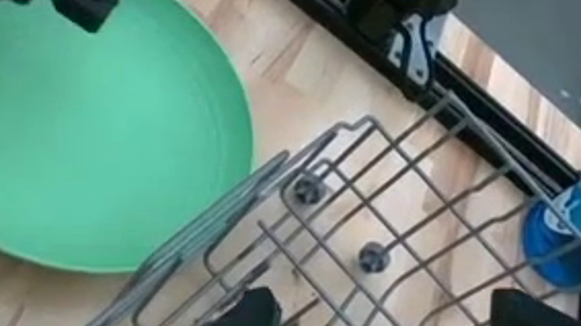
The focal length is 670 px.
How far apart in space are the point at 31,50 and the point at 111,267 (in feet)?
0.552

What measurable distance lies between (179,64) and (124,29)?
0.048 meters

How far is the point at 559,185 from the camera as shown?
2.515 ft

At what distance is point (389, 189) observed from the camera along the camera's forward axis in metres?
0.624

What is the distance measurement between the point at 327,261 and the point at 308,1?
272 millimetres

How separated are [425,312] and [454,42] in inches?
14.26

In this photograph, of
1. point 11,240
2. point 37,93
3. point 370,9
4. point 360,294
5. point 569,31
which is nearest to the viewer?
point 11,240

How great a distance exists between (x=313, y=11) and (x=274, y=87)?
0.115 meters

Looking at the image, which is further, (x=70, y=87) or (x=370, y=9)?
(x=370, y=9)

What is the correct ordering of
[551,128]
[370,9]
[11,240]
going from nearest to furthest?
[11,240]
[370,9]
[551,128]

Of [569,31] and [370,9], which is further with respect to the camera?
[569,31]

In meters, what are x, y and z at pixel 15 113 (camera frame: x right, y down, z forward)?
(-0.184, -0.032, 0.455)

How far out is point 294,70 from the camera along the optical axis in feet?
2.066

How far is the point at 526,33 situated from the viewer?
251.4cm

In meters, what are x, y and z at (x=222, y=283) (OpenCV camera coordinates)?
(-0.049, 0.089, 0.483)

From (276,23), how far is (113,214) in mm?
273

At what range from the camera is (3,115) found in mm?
449

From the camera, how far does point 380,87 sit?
2.256ft

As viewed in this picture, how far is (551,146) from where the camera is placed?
800 mm

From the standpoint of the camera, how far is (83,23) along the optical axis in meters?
0.419

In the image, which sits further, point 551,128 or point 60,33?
point 551,128

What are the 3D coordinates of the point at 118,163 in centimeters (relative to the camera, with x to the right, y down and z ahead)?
(-12.3, 0.1, 48.3)

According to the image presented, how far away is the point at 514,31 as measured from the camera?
2.473m
